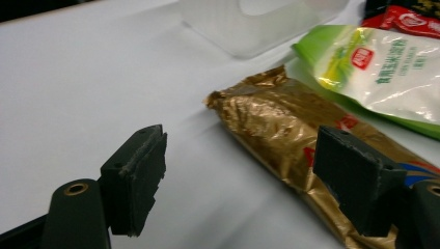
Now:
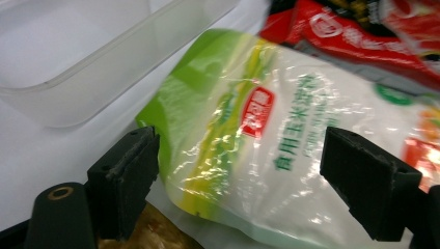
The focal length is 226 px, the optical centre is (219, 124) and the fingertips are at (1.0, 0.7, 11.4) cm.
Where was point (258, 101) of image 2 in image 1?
[362, 53]
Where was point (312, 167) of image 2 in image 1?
[407, 80]
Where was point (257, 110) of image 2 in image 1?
[361, 57]
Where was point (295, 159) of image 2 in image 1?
[392, 78]
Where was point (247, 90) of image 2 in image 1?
[353, 48]
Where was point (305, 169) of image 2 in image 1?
[400, 81]
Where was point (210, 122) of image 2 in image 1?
[331, 57]
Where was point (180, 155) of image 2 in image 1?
[315, 66]
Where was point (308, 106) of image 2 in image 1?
[400, 55]
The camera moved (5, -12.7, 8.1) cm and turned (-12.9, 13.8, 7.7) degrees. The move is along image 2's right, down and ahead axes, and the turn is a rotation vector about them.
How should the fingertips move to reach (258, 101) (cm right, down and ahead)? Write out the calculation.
In image 1: (362, 53)
Lens distortion: small
Without the rotation = (362, 53) rotated by (12.9, -13.8, -7.7) degrees = (292, -12)
Disparity in y = -12 - 101 = -113 px
Pixels from centre = -12 - 124 = -136 px
Depth = (focal length × move down - pixels from centre × move ahead) / disparity = (226 × (-12.7) - (-136) × 8.1) / (-113) = (-2870.2 - (-1101.6)) / (-113) = -1768.6 / (-113) = 15.7 cm
Right of the camera = (x - centre x) × depth / focal length = (258 - 219) × 15.7 / 226 = 2.7 cm
Down from the camera = (y - centre y) × depth / focal length = (101 - 124) × 15.7 / 226 = -1.6 cm
From the fingertips = (right, down, depth) - fingertips = (2.7, -1.6, 15.7) - (1.0, 0.7, 11.4) = (1.7, -2.3, 4.3) cm
Between the fingers? no
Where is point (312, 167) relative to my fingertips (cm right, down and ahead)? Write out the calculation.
In image 1: (407, 80)
Lens distortion: small
Without the rotation = (407, 80) rotated by (12.9, -13.8, -7.7) degrees = (329, 15)
Disparity in y = 15 - 167 = -152 px
Pixels from centre = 15 - 124 = -109 px
Depth = (focal length × move down - pixels from centre × move ahead) / disparity = (226 × (-12.7) - (-109) × 8.1) / (-152) = (-2870.2 - (-882.9)) / (-152) = -1987.3 / (-152) = 13.1 cm
Right of the camera = (x - centre x) × depth / focal length = (312 - 219) × 13.1 / 226 = 5.4 cm
Down from the camera = (y - centre y) × depth / focal length = (167 - 124) × 13.1 / 226 = 2.5 cm
From the fingertips = (right, down, depth) - fingertips = (5.4, 2.5, 13.1) - (1.0, 0.7, 11.4) = (4.4, 1.8, 1.7) cm
Between the fingers? no
